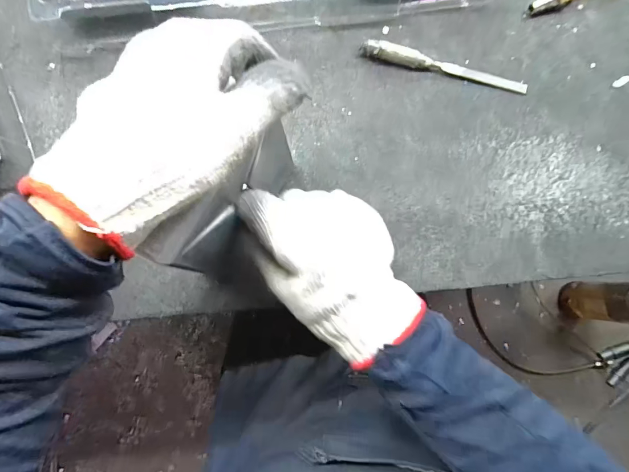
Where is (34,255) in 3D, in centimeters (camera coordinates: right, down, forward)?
(-12.0, 0.8, 15.3)

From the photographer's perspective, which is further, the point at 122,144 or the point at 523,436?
the point at 523,436

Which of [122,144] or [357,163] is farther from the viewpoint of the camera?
[357,163]

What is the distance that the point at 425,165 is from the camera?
0.363 m

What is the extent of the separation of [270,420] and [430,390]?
0.234 m

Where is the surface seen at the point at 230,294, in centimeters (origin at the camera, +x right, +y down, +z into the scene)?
(-8.1, 5.6, 34.2)

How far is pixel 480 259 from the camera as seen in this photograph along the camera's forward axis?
1.164ft

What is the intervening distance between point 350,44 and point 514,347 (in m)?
1.110

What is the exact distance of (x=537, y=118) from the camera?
376 millimetres

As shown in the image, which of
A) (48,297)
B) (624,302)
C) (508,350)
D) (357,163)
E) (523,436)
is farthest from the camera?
(508,350)

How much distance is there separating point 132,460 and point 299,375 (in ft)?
2.949

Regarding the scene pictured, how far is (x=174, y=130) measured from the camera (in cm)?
18.7

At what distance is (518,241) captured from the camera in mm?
358

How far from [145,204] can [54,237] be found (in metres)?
0.039

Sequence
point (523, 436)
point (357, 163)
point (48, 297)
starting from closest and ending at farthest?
point (48, 297)
point (523, 436)
point (357, 163)

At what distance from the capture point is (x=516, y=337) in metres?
1.139

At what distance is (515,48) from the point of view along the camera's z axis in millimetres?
386

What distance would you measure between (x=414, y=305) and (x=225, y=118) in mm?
187

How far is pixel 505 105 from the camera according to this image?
0.377m

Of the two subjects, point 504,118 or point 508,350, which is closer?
point 504,118

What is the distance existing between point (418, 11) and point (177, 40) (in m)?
0.297

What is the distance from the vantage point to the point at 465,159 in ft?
1.204

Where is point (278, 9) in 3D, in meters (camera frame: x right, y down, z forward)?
(-0.038, -0.237, 0.375)
